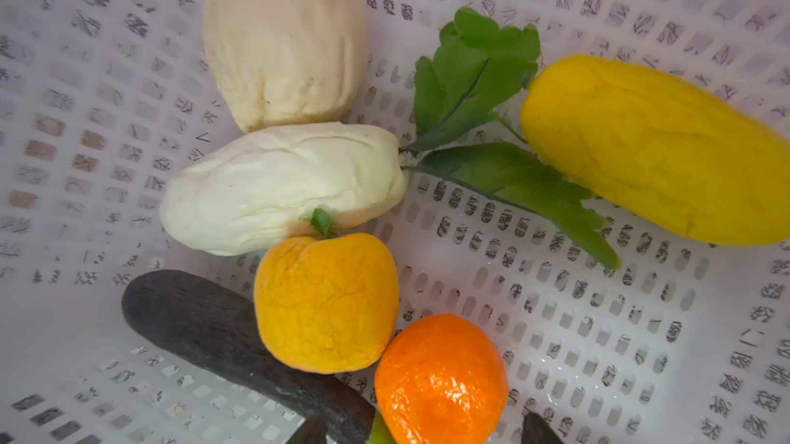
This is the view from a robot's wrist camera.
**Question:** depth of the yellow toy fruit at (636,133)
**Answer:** approx. 11.9 cm

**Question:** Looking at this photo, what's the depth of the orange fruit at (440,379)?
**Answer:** approx. 13.4 cm

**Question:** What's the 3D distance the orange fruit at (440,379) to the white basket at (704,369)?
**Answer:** approx. 12.8 cm

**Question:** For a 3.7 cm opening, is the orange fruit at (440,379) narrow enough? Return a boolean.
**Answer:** false

